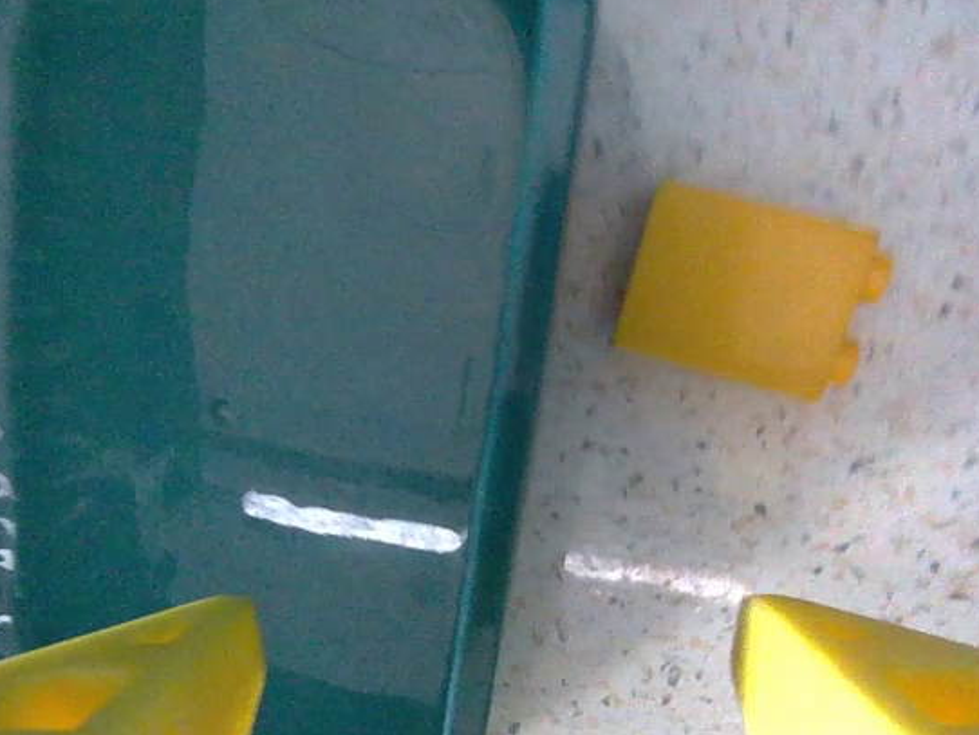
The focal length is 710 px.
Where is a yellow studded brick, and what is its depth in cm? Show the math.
Pixel: (745, 289)
Opposite edges: (636, 258), (852, 319)
Apparent size = sqrt((852 - 636)^2 + (319 - 258)^2) = 224 px
True size: about 3.8 cm
Depth = focal length * true size / apparent size = 710 * 3.8 / 224 = 12.0 cm
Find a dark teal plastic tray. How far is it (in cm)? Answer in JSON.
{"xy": [266, 289], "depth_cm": 16.3}
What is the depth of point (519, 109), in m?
0.14
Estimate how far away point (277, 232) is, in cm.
16.0
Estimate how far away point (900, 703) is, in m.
0.06
